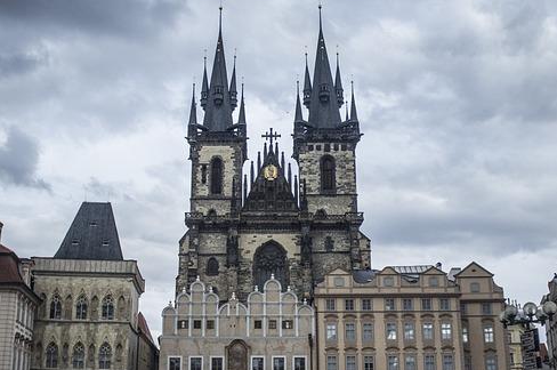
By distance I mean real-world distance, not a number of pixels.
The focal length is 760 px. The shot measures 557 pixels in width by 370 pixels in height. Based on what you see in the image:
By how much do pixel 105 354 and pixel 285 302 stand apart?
48.8 feet

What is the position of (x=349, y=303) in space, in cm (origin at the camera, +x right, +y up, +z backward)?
(585, -970, -6208)

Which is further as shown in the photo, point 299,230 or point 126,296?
point 299,230

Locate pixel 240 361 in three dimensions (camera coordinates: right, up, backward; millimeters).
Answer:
(-3016, -13918, -59520)

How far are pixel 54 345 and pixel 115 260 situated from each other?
7.75 meters

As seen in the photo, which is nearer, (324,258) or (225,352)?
(225,352)

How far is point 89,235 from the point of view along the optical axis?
6092 cm

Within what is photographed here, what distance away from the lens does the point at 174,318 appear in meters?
60.5

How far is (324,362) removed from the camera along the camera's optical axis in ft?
198

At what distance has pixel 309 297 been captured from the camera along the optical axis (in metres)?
70.1

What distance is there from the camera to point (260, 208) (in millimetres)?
77952

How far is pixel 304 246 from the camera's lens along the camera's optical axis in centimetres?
7426

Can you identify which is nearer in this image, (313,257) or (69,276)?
(69,276)

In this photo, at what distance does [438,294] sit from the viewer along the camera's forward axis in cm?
6231

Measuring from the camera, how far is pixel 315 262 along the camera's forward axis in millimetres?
75158

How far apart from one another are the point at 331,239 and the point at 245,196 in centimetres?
1011

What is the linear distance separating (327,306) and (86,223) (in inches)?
824

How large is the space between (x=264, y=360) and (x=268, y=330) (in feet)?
7.90

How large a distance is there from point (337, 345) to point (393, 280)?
23.6 feet

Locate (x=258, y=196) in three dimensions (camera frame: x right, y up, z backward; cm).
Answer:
(-208, -126, -7892)

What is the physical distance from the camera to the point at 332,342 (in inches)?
2400
